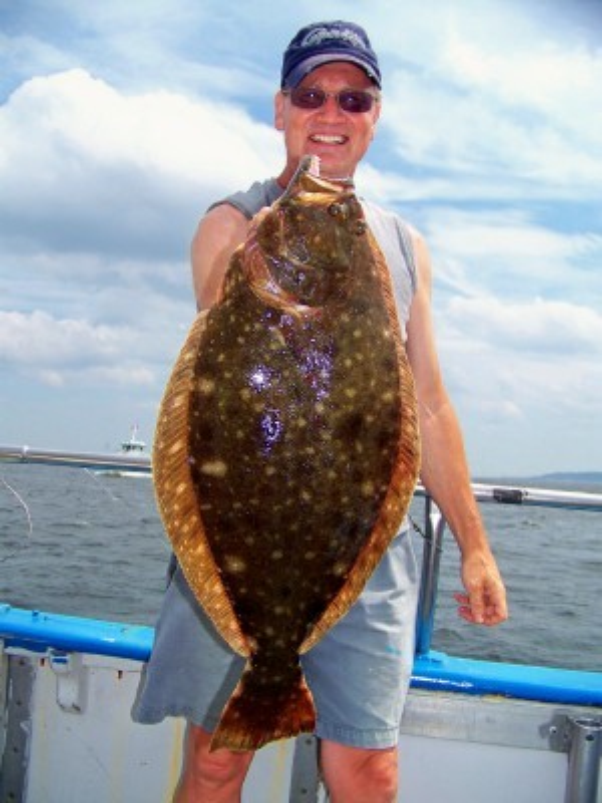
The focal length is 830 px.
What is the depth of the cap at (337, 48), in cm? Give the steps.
Edges: (280, 69), (380, 70)
Real size ≈ 17.0 cm
Apparent size = √((380 − 280)² + (70 − 69)²) = 100 px
Distance from the camera = focal length × real size ÷ apparent size = 830 × 17.0 ÷ 100 = 141.1 cm
